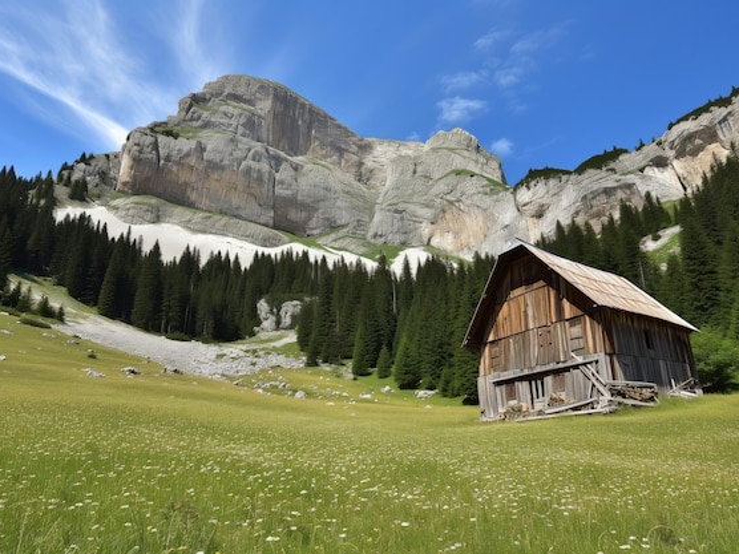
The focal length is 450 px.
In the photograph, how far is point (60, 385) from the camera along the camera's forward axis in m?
38.7

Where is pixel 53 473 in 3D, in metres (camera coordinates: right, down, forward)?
(-6.35, 3.97, 9.16)

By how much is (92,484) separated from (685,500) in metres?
10.8

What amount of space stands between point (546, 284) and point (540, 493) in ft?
104

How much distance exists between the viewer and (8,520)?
539 centimetres

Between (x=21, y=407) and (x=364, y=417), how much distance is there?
948 inches

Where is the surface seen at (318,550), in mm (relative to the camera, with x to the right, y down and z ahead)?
(-536, 2882, 4774)

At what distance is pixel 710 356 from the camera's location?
44041 mm

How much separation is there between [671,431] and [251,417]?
25357 millimetres

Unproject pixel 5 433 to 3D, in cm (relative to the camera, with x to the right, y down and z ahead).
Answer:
(-1225, 529, 1534)

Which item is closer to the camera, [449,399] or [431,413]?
[431,413]

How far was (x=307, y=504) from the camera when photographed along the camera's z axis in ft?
24.5

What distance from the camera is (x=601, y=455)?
17.0m

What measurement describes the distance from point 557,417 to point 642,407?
6.09 meters

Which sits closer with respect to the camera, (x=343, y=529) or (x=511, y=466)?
(x=343, y=529)

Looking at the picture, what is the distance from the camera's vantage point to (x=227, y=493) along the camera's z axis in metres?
7.94

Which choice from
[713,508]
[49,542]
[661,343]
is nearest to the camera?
[49,542]

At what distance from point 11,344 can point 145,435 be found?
51.8 m

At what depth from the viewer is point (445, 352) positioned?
74016 millimetres

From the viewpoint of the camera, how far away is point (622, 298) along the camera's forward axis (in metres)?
37.2

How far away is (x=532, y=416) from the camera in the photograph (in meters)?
36.3

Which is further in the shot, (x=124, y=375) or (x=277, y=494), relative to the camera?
(x=124, y=375)

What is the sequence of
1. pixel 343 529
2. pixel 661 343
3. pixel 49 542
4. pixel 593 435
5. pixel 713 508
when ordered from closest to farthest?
pixel 49 542
pixel 343 529
pixel 713 508
pixel 593 435
pixel 661 343
